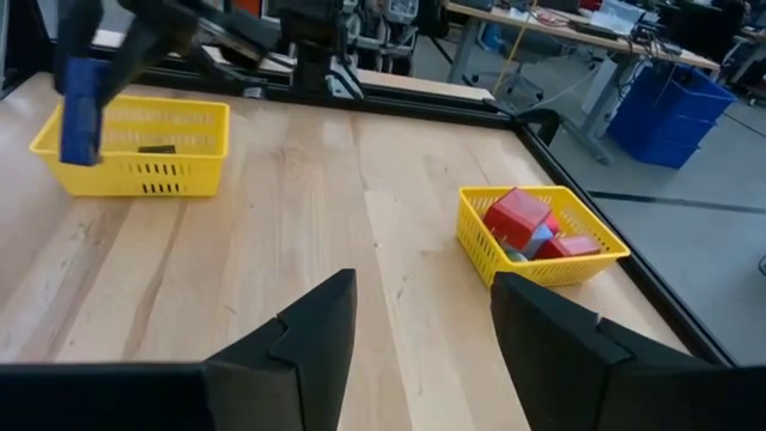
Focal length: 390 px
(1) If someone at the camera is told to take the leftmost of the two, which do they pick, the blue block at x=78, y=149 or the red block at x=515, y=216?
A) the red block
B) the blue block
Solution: B
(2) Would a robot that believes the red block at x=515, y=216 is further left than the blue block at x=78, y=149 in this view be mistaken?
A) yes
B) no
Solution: A
